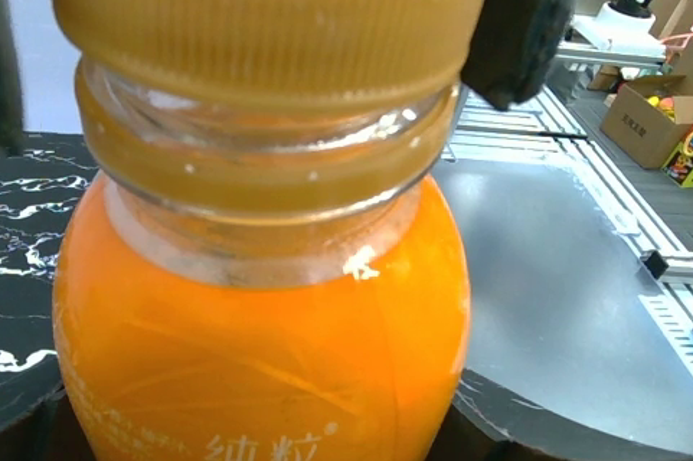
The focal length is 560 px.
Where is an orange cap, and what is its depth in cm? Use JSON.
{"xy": [257, 10], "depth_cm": 4.5}
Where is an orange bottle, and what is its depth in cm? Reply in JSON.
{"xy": [262, 288], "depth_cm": 6.7}
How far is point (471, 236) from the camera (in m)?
0.725
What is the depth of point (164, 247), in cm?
6.7
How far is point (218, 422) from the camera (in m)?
0.072
